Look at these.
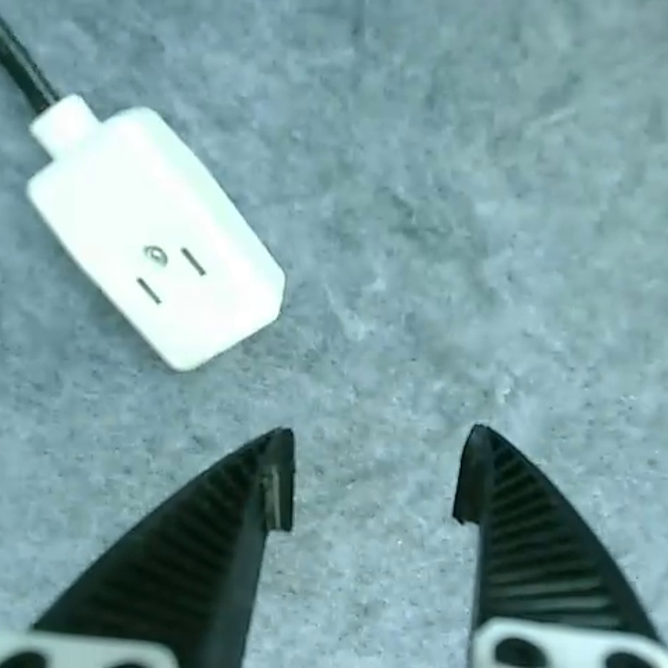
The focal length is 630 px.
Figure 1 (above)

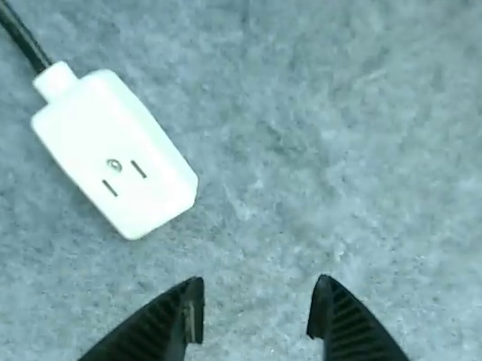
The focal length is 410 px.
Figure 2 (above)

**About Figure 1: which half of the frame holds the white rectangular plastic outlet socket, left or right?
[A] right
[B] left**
[B] left

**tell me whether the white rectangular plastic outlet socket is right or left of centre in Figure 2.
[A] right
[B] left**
[B] left

